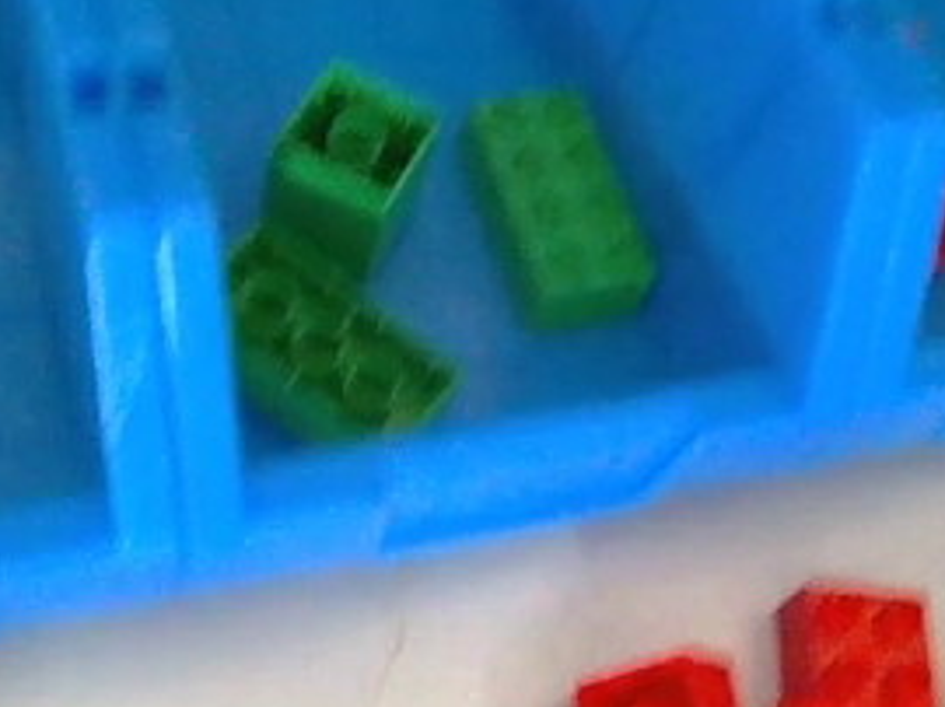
If a scanner swept across the photo starting from its right edge, which would it reach first, the green lego at column 330, row 369 or the green brick at column 565, row 222?

The green brick

Which direction should a lid resting on the green lego at column 330, row 369 be shifted in the image to cover the green brick at column 565, row 222 instead, right or left?

Right

Scanning this photo from bottom to top, which of the green brick at column 565, row 222 or the green lego at column 330, row 369 do you reach last?

The green brick

